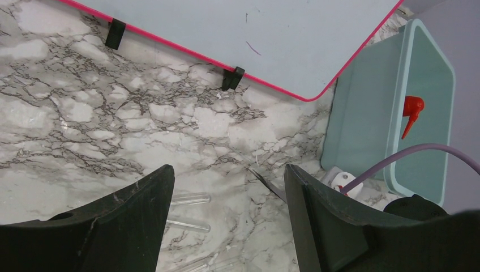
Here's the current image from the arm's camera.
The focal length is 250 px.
Q1. If the left and right halves of the photo were swapped, would the red nozzle at (414, 106) end up in the right half?
A1. no

Q2. Would the right arm have the shorter reach to the red nozzle at (414, 106), if arms stood at the photo's left and right edges?
A2. yes

